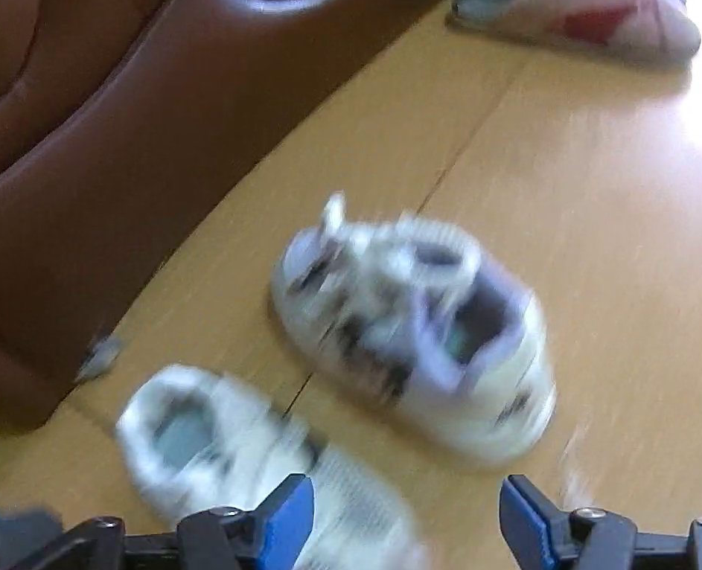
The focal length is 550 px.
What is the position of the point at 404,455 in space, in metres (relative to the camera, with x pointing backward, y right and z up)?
(-0.263, 0.026, -0.084)

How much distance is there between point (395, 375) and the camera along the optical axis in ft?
0.761

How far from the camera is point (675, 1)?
1.471 ft

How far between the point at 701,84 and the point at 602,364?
1.179ft

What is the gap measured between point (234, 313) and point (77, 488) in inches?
5.65

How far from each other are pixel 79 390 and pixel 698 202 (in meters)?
0.442

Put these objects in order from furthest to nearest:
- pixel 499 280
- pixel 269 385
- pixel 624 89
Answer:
1. pixel 624 89
2. pixel 269 385
3. pixel 499 280

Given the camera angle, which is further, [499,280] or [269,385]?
[269,385]

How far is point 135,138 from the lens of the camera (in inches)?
11.34

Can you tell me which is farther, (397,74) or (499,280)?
(397,74)

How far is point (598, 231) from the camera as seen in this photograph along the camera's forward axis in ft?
1.106

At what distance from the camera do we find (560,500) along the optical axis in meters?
0.235

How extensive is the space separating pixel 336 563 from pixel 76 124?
0.241 meters

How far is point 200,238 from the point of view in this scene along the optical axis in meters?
0.381

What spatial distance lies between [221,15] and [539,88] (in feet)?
0.912

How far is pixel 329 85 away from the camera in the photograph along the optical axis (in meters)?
0.433

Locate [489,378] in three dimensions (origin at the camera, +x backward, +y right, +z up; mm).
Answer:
(-208, 54, -36)

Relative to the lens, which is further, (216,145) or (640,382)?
(216,145)

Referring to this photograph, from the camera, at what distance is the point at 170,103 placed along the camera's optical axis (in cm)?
30.1

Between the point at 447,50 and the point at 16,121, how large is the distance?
1.330 feet

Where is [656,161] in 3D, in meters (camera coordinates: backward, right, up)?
(-0.374, 0.230, 0.103)

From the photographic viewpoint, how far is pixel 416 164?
15.72 inches

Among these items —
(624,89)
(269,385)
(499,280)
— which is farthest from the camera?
(624,89)
